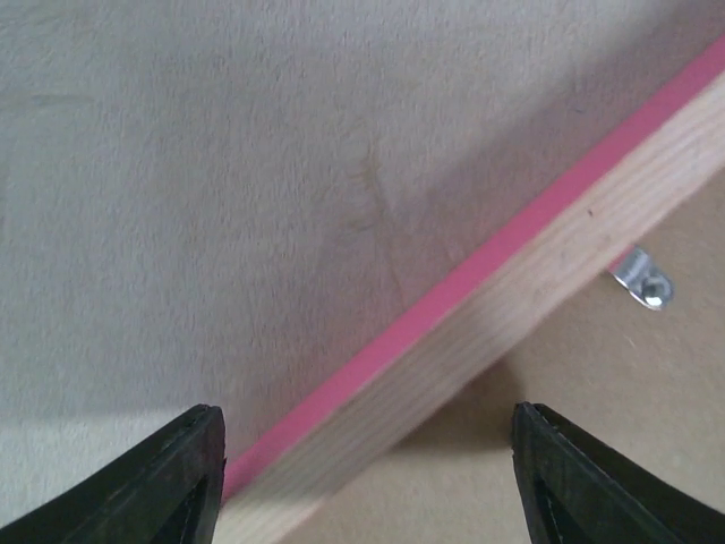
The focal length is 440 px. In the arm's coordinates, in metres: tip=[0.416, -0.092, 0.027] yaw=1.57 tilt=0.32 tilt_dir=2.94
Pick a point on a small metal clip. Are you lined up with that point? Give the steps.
Small metal clip: pixel (646, 282)
Spot straight below the gripper: (366, 404)
Offset right in the picture ≈ 0.062 m
Offset up in the picture ≈ 0.030 m
Picture right, in the arm's axes = (cos(yaw), sin(yaw)) = (cos(1.57), sin(1.57)) = (0.001, 1.000)
Picture up, in the arm's axes = (-sin(yaw), cos(yaw)) = (-1.000, 0.001)
Move = offset right × picture right + offset up × picture up = 0.062 × (0.001, 1.000) + 0.030 × (-1.000, 0.001) = (-0.030, 0.062) m
Goal = tip + move = (0.416, -0.092) + (-0.030, 0.062) = (0.386, -0.030) m
Distance to move = √((-0.030)² + 0.062²) = 0.069 m
Lined up (within 0.02 m)? 0.069 ≥ 0.02, so no
